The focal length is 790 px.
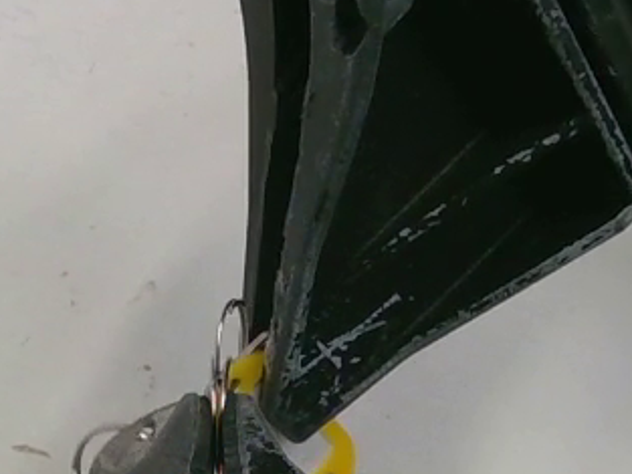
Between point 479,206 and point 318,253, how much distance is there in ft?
0.108

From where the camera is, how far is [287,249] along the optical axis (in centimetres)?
14.6

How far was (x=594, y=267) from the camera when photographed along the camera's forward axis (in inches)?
14.68

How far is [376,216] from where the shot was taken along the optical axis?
0.146 m

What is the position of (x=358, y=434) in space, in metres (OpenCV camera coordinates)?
(0.016, 0.077, 0.307)

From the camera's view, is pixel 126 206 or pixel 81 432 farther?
pixel 126 206

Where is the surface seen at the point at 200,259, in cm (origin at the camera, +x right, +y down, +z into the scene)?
(-5.2, 1.0, 35.7)

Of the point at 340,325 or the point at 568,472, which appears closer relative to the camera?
the point at 340,325

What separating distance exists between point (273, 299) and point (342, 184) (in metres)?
0.031

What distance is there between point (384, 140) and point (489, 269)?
0.035 m

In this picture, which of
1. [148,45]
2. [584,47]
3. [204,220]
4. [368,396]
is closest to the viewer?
[584,47]

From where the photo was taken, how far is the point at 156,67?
1.445 feet

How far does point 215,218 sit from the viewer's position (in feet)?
1.224

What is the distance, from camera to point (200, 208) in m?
0.377

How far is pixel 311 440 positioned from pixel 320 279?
0.049 meters

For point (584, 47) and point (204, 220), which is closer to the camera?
point (584, 47)

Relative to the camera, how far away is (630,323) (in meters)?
0.355

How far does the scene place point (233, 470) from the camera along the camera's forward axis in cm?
10.1

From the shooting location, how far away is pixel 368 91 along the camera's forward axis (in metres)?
0.129

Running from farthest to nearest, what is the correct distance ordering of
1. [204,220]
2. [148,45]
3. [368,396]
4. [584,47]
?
[148,45], [204,220], [368,396], [584,47]

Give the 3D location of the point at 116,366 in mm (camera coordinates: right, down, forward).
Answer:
(-82, 53, 317)

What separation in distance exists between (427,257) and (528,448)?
186mm
